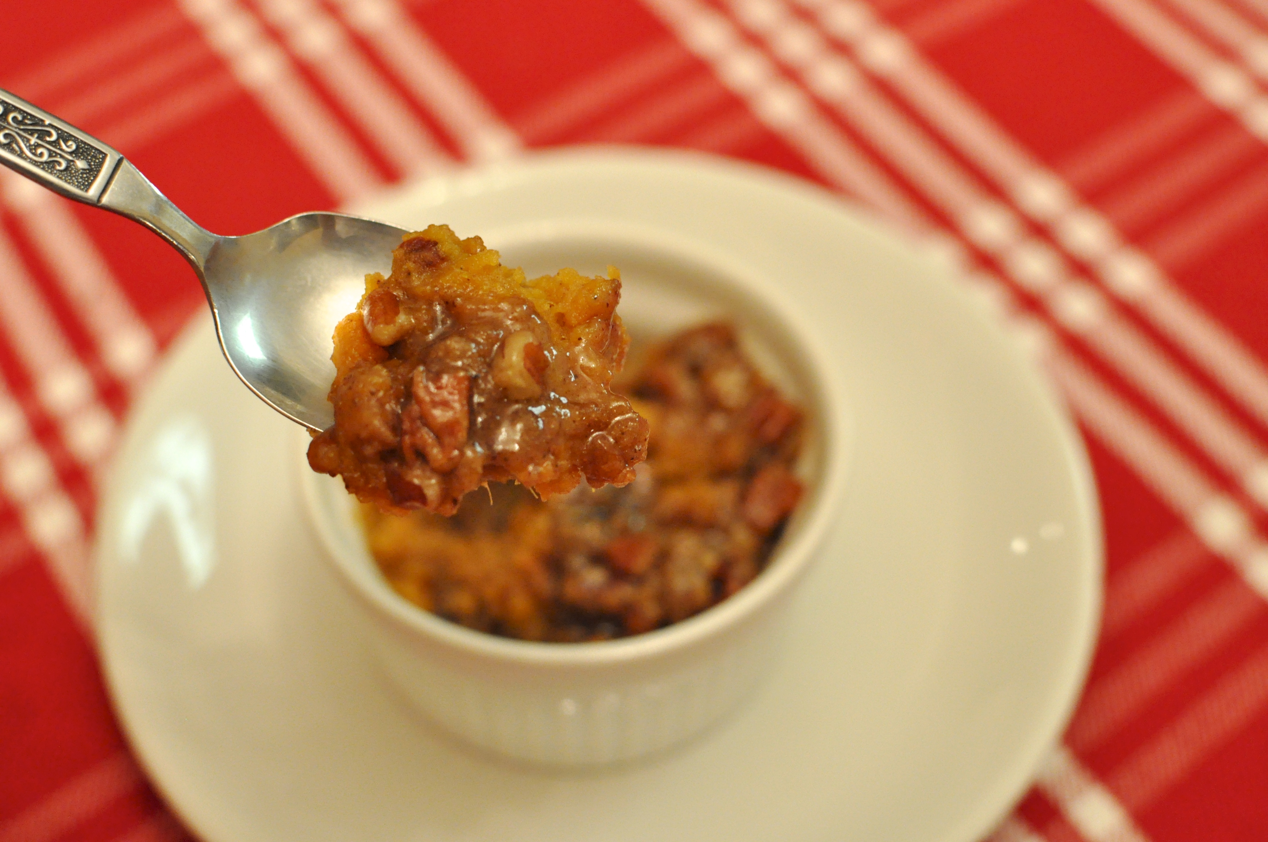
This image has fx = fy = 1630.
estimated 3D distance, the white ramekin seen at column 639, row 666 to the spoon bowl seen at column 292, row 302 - 77 millimeters
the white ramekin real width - 88 millimeters
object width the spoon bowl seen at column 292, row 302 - 29 millimeters
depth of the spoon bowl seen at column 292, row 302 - 243 millimeters
